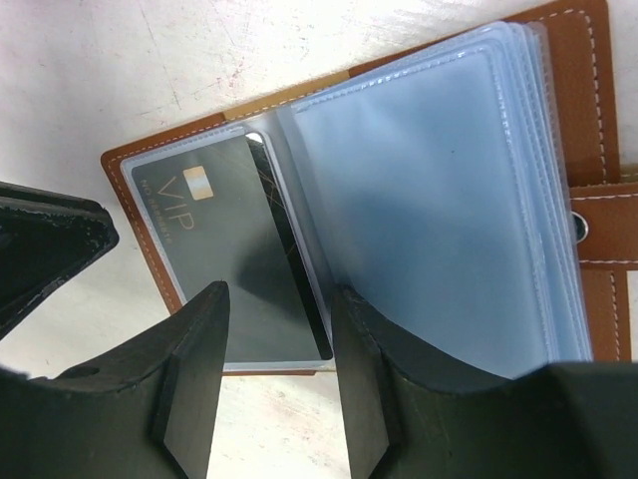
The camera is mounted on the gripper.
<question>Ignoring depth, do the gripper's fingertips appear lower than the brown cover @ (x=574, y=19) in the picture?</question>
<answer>yes</answer>
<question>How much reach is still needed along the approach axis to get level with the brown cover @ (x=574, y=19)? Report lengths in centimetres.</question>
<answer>1.6 cm</answer>
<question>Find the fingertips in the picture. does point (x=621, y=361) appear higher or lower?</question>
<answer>lower</answer>
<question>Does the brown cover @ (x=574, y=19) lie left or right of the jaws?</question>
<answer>right</answer>
